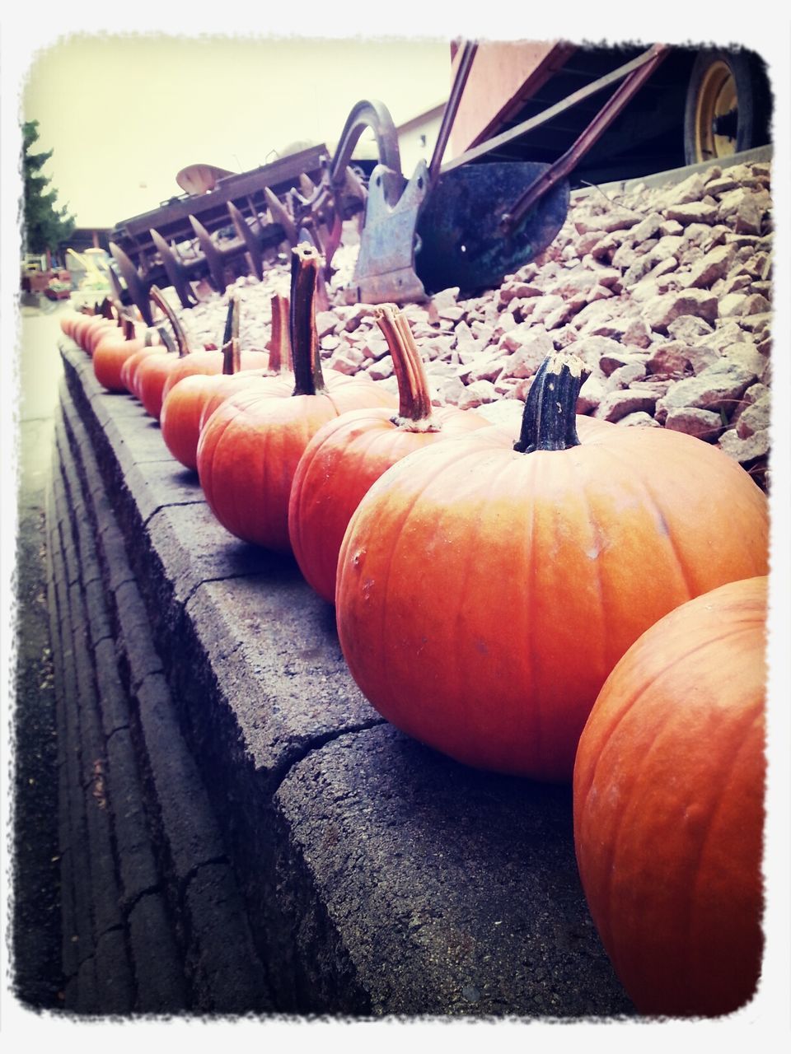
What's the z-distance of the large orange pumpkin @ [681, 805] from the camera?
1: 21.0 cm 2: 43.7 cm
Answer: 2: 43.7 cm
